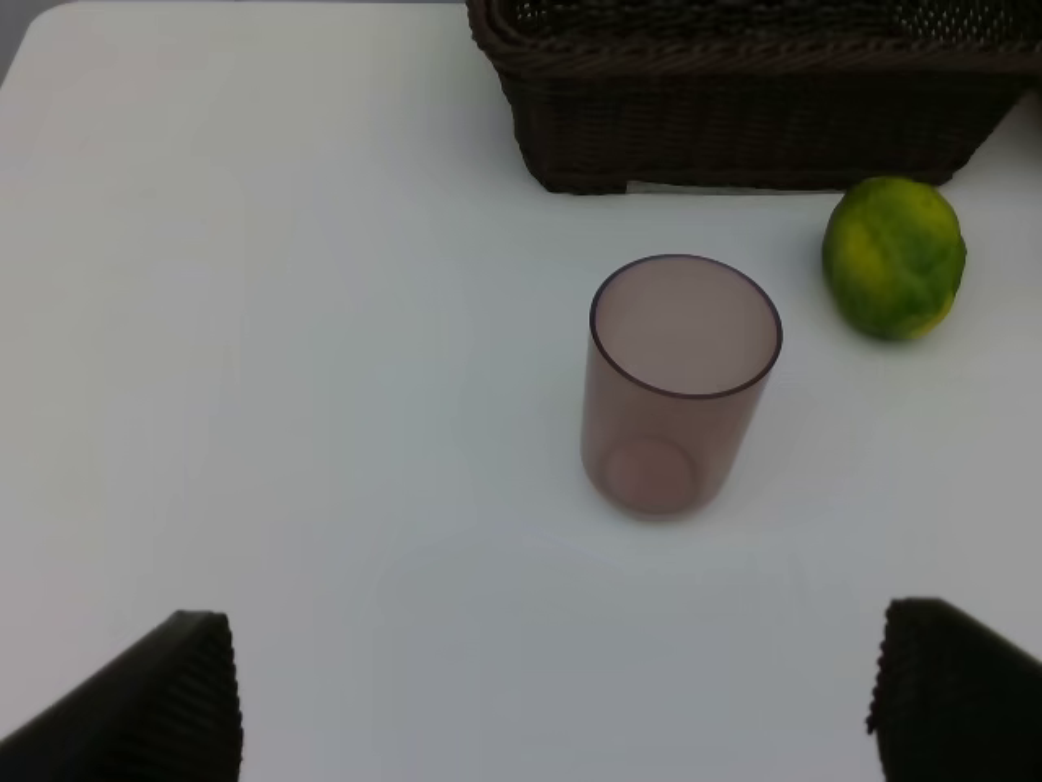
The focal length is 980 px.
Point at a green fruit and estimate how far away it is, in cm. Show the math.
Location: (894, 254)
Endpoints: (873, 338), (912, 181)
Span in pixels = √((912 - 873)² + (338 - 181)²) = 162 px
Actual span ≈ 7.1 cm
Depth = focal length × actual span / span in pixels = 980 × 7.1 / 162 = 43.0 cm
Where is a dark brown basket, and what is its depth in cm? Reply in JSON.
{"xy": [749, 137], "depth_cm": 48.9}
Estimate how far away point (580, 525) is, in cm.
40.6
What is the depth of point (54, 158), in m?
0.538
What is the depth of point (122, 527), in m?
0.400
